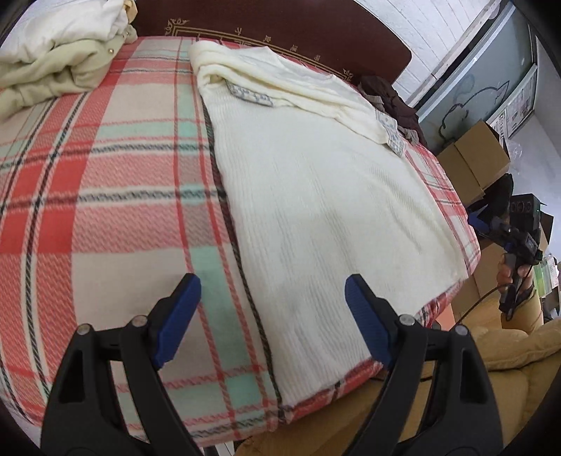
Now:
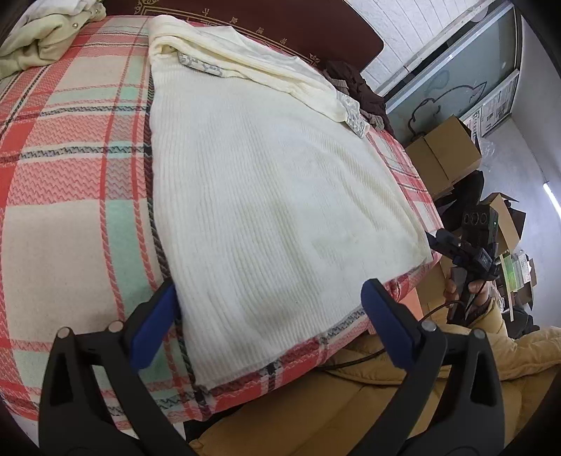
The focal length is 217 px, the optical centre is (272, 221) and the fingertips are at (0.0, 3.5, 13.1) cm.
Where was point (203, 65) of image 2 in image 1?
[254, 95]
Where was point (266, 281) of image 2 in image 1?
[337, 313]
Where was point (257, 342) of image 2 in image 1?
[331, 365]
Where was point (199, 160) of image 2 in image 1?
[272, 202]
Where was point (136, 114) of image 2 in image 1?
[200, 154]
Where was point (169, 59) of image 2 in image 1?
[218, 89]
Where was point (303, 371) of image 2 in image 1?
[359, 383]
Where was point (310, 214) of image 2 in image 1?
[365, 245]
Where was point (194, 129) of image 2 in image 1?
[261, 169]
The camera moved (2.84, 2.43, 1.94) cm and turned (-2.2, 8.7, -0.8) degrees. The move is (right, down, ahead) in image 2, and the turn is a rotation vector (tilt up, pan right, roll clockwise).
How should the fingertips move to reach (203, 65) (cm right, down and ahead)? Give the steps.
Same point in image 1: (254, 95)
Lens distortion: too large to triangulate
Depth ≈ 19.8 cm
Right of the camera ≈ -8.1 cm
Down from the camera ≈ -18.5 cm
Offset = (right, down, depth) − fingertips = (-8.1, -18.5, 19.8) − (0.0, 3.5, 13.1) = (-8.1, -22.0, 6.7) cm
Between the fingers? no
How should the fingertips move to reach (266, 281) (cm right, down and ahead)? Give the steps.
Same point in image 1: (337, 313)
Lens distortion: too large to triangulate
Depth ≈ 13.0 cm
Right of the camera = (x − centre x) × depth ÷ focal length = (266 − 272) × 13.0 ÷ 217 = -0.4 cm
Down from the camera = (y − centre y) × depth ÷ focal length = (281 − 221) × 13.0 ÷ 217 = 3.6 cm
Offset = (right, down, depth) − fingertips = (-0.4, 3.6, 13.0) − (0.0, 3.5, 13.1) = (-0.4, 0.1, -0.1) cm
Between the fingers? yes
